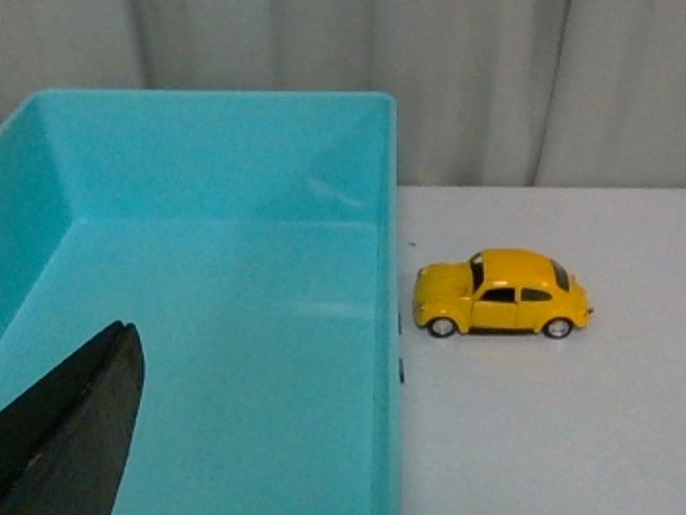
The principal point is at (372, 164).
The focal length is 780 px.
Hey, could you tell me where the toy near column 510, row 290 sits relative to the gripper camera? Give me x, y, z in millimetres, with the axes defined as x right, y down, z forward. (80, 73, 451)
